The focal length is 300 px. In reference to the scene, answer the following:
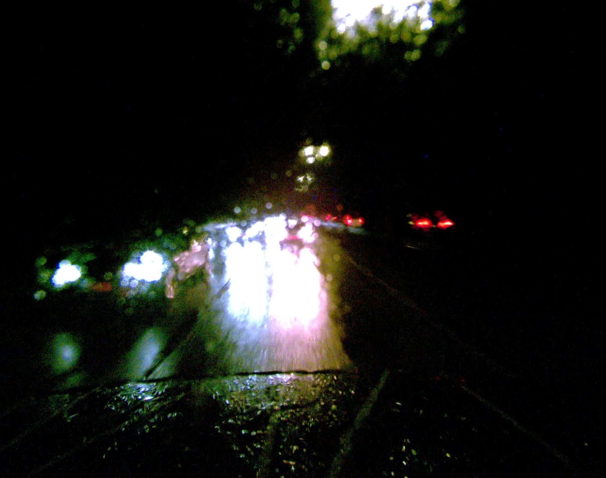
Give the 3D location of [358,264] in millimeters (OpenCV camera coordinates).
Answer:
(1781, 818, 10003)

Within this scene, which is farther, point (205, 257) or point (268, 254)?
point (268, 254)

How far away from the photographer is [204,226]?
4859cm

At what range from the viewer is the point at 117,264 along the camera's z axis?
5375 mm

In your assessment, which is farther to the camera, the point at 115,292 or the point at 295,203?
the point at 295,203

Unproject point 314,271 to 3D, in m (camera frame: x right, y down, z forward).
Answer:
(0.34, 0.95, 9.07)

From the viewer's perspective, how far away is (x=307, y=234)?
16410 millimetres

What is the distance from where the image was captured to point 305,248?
15.9m

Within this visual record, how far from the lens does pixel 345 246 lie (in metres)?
14.5

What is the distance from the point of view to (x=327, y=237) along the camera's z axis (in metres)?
21.1

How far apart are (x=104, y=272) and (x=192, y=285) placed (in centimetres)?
262

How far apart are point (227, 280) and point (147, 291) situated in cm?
305

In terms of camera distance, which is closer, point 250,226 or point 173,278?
point 173,278

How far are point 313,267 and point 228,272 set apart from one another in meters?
2.68

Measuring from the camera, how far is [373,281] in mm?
7551

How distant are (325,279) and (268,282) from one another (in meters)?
1.45

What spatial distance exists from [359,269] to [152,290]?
596 centimetres

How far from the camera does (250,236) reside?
20.1 m

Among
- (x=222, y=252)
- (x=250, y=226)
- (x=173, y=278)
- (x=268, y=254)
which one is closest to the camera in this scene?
(x=173, y=278)

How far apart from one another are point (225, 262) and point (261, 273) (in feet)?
10.0

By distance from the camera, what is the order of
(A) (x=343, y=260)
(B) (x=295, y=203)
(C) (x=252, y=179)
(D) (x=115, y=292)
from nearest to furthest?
(D) (x=115, y=292)
(A) (x=343, y=260)
(B) (x=295, y=203)
(C) (x=252, y=179)

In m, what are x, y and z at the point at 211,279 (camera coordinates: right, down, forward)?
(-2.54, 1.13, 8.40)

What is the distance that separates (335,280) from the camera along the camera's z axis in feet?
25.8
